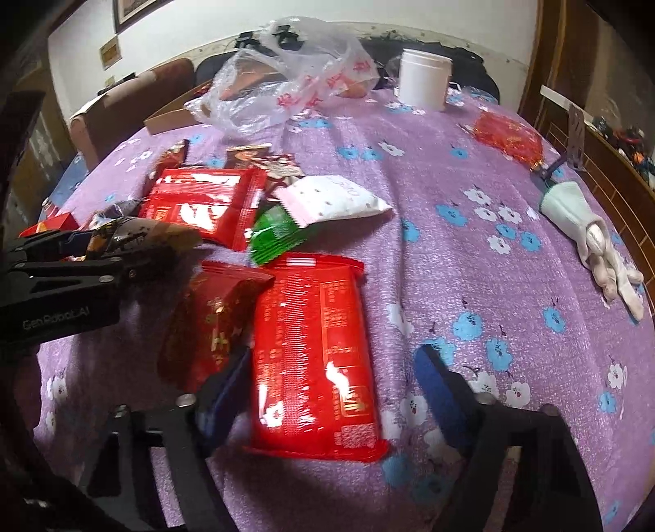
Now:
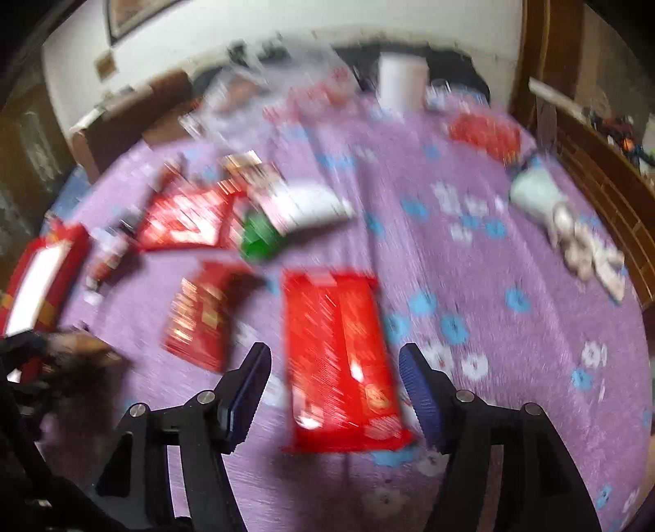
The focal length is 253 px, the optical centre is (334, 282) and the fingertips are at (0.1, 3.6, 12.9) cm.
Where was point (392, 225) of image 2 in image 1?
[428, 231]
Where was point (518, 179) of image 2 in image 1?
[549, 190]
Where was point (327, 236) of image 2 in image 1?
[357, 239]
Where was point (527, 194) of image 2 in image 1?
[559, 207]
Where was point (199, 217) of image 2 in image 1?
[202, 207]
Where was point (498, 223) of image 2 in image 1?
[532, 236]
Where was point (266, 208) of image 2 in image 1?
[285, 203]
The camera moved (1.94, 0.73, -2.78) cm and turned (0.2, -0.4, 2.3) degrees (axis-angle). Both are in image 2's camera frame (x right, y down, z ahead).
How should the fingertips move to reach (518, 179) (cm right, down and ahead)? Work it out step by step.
In image 1: (549, 190)
Lens distortion: too large to triangulate
Estimated depth: about 19.0 cm
Right of the camera: about 18.8 cm
Down from the camera: about -10.5 cm
Offset = (right, down, depth) - fingertips = (18.8, -10.5, 19.0) - (0.1, 3.6, 12.9) = (18.7, -14.1, 6.1) cm
Between the fingers? no
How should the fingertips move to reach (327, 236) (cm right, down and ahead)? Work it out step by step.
In image 1: (357, 239)
Lens distortion: small
With the camera's turn undone = (357, 239) rotated by (-0.2, 0.4, -2.3) degrees = (357, 239)
Shift in x = 357 - 327 = 30 px
Pixels from centre = 357 - 334 = 23 px
Depth = (focal length * move right - pixels from centre * move ahead) / shift = (253 * 1.94 - 23 * (-2.78)) / 30 = (490.82 - (-63.94)) / 30 = 554.76 / 30 = 18.5 cm
Right of the camera = (x - centre x) * depth / focal length = (327 - 334) * 18.5 / 253 = -0.5 cm
Down from the camera = (y - centre y) * depth / focal length = (236 - 282) * 18.5 / 253 = -3.4 cm
Offset = (right, down, depth) - fingertips = (-0.5, -3.4, 18.5) - (0.1, 3.6, 12.9) = (-0.6, -7.0, 5.6) cm
Between the fingers? no
